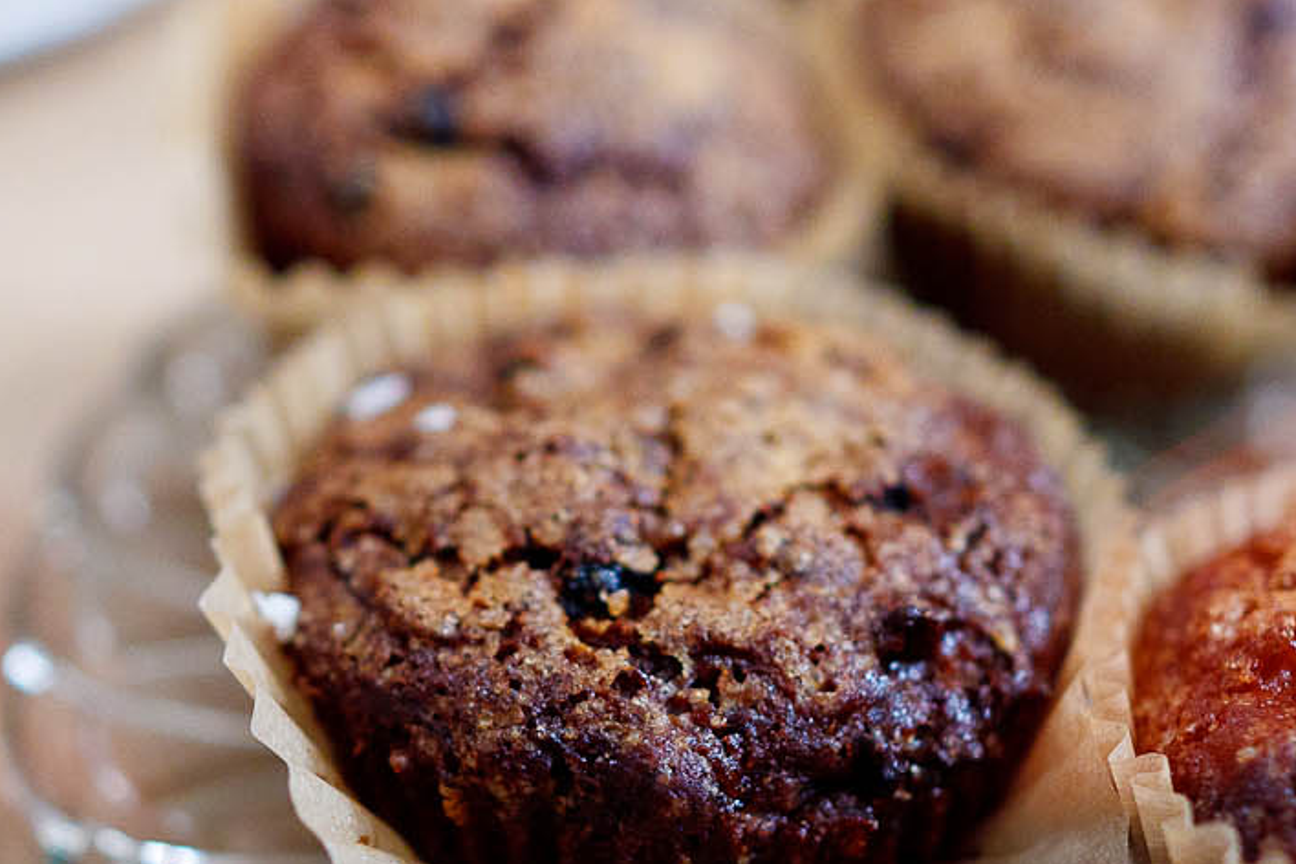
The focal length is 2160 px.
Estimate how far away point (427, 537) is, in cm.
18.7
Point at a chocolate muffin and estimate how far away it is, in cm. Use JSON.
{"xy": [678, 617], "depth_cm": 17.9}
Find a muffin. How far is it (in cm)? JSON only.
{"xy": [687, 705], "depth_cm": 17.6}
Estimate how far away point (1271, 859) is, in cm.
15.8
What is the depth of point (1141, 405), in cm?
25.9
